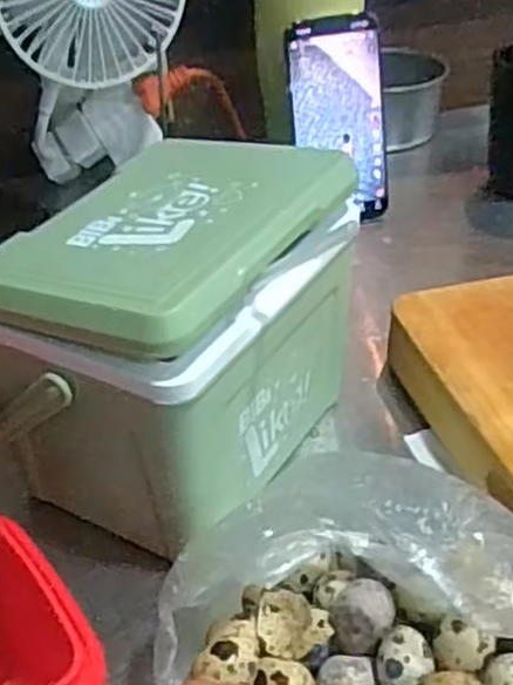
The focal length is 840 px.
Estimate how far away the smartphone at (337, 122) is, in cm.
65.5
